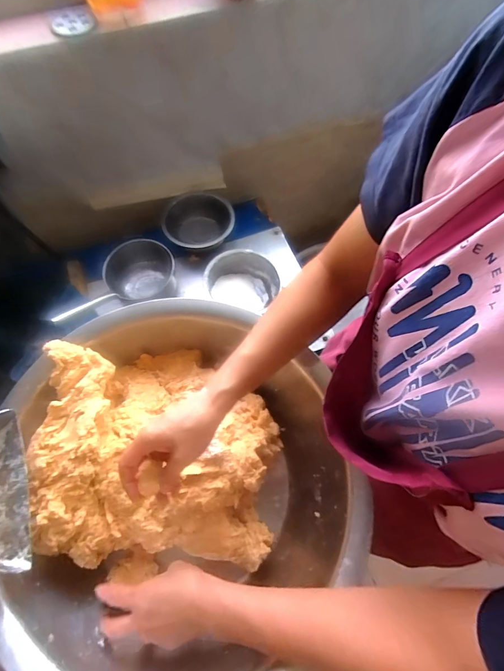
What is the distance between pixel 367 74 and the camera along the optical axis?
0.91m

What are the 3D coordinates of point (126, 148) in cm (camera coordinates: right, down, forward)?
(-28.9, -41.8, 80.3)

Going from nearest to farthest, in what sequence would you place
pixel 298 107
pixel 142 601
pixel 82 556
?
1. pixel 142 601
2. pixel 82 556
3. pixel 298 107

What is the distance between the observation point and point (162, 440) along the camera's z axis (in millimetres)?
366

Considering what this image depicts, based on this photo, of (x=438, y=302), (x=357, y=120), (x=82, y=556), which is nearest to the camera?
(x=438, y=302)

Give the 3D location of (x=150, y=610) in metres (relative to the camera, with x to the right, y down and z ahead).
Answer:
(-0.109, 0.288, 0.376)

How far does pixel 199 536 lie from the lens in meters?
0.47

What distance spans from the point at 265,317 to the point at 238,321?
119 mm

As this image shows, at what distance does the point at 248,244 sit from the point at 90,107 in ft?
1.49

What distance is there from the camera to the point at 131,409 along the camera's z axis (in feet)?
1.65

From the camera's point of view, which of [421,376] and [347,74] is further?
[347,74]

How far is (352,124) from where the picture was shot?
996 millimetres

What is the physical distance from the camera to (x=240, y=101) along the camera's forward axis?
32.47 inches

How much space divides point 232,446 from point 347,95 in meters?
0.91

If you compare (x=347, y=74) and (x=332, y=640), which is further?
(x=347, y=74)

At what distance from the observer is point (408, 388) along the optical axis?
251 millimetres

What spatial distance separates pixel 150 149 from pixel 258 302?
43.4cm

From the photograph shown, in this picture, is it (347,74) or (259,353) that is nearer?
(259,353)

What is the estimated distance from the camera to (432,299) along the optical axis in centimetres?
23.7

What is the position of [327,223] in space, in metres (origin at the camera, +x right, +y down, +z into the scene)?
(0.255, -0.392, 1.313)

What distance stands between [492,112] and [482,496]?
218 mm

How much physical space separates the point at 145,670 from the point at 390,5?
1220mm

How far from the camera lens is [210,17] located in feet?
2.12
